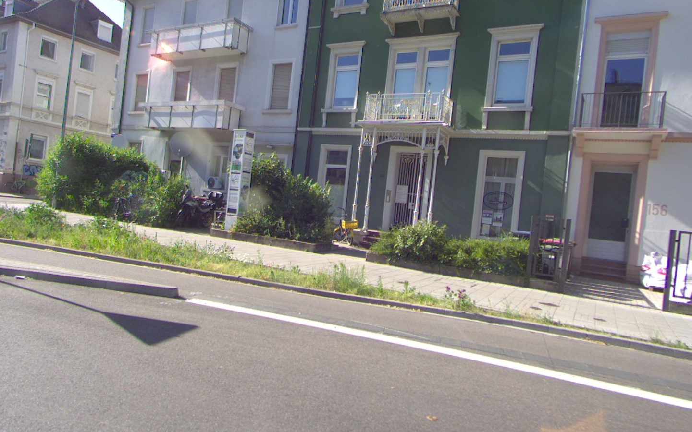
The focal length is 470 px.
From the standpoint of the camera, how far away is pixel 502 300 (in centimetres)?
926

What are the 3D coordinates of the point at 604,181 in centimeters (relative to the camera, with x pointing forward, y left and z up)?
(1525, -789, 102)

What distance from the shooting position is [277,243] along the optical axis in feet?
46.4

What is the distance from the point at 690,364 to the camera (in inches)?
255

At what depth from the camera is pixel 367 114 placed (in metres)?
16.8

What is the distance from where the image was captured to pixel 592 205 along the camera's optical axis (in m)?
15.4

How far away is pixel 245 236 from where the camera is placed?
48.2 ft

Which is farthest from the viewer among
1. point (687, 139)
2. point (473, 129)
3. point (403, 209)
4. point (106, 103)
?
point (106, 103)

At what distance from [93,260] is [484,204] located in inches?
483

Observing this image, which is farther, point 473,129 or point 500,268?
point 473,129

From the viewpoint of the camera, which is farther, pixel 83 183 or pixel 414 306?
pixel 83 183

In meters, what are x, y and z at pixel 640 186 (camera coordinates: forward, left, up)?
(14.21, -8.34, 0.83)

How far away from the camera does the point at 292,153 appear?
19.7 meters

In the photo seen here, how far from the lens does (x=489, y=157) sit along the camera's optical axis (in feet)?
53.0

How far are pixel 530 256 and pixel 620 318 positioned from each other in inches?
99.6

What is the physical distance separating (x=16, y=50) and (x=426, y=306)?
3536cm

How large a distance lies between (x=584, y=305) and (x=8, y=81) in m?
36.8

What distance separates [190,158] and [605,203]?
17287mm

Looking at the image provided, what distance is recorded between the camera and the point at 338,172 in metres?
22.3

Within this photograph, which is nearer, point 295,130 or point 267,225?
point 267,225

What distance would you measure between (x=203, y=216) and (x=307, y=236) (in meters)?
5.52

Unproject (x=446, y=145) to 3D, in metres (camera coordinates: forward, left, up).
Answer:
(16.41, -3.36, 2.31)

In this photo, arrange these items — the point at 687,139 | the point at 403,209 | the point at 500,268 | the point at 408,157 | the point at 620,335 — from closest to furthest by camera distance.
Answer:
the point at 620,335 < the point at 500,268 < the point at 687,139 < the point at 403,209 < the point at 408,157
